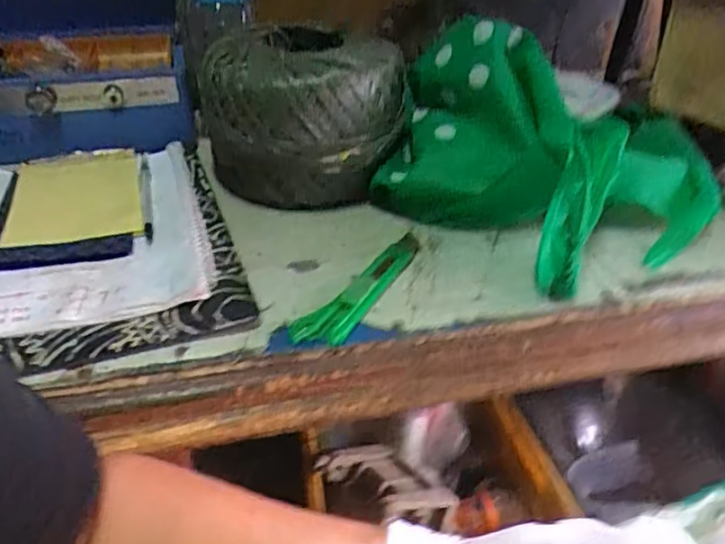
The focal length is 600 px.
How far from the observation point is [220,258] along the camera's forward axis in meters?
0.46

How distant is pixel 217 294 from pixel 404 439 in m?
0.55

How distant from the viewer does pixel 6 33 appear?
0.65 m

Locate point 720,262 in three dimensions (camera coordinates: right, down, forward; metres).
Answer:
(0.304, -0.008, 0.513)

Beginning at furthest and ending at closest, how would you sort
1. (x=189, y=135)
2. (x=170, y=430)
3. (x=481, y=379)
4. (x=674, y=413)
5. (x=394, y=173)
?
(x=674, y=413) → (x=189, y=135) → (x=394, y=173) → (x=481, y=379) → (x=170, y=430)

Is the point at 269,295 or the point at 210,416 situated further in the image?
the point at 269,295

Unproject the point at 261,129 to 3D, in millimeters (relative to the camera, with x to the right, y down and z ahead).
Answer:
(-84, -118, 499)

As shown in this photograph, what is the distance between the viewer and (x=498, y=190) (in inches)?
19.82

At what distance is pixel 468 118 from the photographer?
1.719 ft

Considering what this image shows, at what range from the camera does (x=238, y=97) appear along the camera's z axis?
1.595 ft

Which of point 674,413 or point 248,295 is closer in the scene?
point 248,295

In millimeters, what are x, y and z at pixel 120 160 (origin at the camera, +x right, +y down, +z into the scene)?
(-226, -103, 562)

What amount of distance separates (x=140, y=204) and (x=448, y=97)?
28.2 cm

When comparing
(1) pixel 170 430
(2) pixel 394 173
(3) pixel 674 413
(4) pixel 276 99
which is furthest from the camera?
(3) pixel 674 413

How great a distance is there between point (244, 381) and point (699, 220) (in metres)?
0.41

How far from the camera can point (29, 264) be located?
0.45m

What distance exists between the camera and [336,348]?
408 mm

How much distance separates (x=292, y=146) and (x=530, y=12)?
633 millimetres

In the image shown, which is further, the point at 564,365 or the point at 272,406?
the point at 564,365

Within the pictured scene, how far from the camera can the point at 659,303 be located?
1.549 feet

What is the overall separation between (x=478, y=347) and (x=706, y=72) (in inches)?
15.65

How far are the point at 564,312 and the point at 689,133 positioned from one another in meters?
0.31

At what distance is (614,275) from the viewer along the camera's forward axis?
0.49 metres
